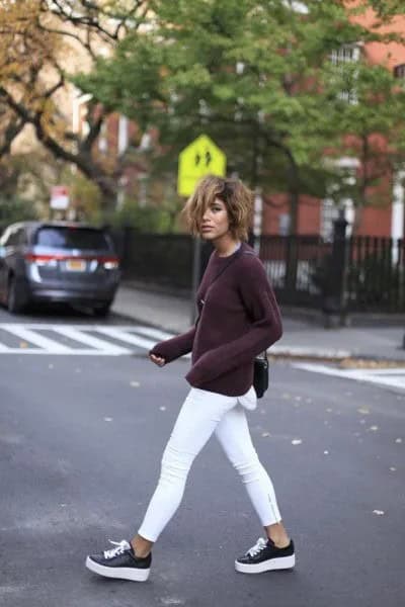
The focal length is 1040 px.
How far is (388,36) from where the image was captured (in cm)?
1931

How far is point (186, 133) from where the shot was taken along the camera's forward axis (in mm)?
22391

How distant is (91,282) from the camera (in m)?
19.0

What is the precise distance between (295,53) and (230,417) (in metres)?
15.5

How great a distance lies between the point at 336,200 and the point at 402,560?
19933 mm

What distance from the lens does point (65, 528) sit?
5.43 meters

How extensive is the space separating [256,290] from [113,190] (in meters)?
27.2

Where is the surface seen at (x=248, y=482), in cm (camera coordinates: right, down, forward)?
(21, 82, 478)

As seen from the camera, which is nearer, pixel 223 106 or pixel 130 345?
pixel 130 345

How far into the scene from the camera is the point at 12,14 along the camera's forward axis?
19672 millimetres

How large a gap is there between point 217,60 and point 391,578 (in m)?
15.8

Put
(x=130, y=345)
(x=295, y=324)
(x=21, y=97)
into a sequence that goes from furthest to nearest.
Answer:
(x=21, y=97)
(x=295, y=324)
(x=130, y=345)

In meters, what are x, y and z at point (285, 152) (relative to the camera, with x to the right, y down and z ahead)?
(1.89, -3.47, 23.77)

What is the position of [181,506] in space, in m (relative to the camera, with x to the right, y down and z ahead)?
(-0.12, 1.18, 6.00)

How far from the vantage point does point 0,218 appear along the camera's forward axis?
51469 mm

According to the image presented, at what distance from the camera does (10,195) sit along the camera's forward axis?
5169 centimetres

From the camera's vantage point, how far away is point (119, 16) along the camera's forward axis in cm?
2148

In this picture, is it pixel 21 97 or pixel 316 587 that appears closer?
pixel 316 587

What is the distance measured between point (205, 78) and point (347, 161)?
951cm

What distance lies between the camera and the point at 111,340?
16078 mm

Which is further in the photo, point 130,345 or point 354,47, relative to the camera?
point 354,47

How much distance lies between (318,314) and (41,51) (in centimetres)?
836

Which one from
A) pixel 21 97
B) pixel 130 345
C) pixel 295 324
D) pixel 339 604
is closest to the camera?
pixel 339 604
